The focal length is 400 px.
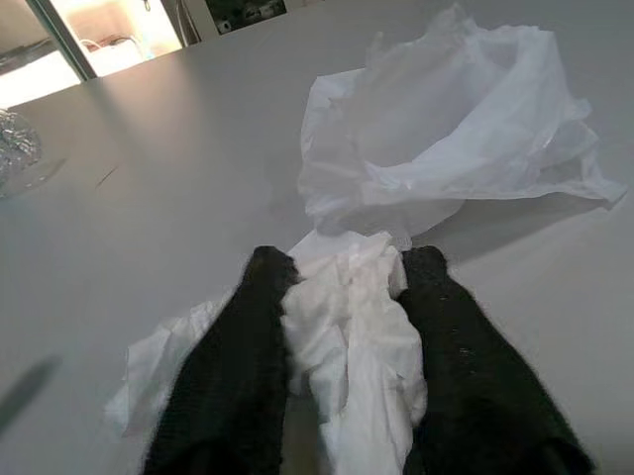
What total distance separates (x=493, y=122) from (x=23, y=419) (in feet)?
0.545

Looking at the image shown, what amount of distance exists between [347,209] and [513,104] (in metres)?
0.056

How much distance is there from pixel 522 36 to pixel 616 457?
0.112 meters

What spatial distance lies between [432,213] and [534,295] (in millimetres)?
35

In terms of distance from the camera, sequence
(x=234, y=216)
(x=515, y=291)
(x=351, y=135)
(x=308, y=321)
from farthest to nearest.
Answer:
(x=234, y=216) → (x=351, y=135) → (x=515, y=291) → (x=308, y=321)

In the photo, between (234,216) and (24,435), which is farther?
(234,216)

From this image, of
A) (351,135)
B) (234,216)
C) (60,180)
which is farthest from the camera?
(60,180)

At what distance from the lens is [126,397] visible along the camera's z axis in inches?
3.61

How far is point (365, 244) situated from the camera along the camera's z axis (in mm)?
102

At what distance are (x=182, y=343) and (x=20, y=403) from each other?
80 mm

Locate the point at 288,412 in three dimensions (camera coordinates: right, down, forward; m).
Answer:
(-0.005, 0.032, 0.071)

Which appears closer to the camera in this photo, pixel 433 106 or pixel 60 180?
pixel 433 106

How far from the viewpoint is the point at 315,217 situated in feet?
0.412

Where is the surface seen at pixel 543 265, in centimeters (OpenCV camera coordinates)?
(5.9, 0.9, 10.5)

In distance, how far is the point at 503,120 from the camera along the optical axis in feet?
0.372

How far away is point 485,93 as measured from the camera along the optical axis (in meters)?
0.132

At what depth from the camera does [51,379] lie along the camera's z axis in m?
0.131

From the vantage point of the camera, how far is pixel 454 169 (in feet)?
0.364

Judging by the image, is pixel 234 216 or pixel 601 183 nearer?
pixel 601 183

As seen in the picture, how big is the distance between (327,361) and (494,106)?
0.092 meters

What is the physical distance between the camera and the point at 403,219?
0.118 m

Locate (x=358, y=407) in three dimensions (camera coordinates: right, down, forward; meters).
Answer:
(0.006, 0.027, 0.062)

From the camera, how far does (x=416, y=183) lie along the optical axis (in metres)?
0.113
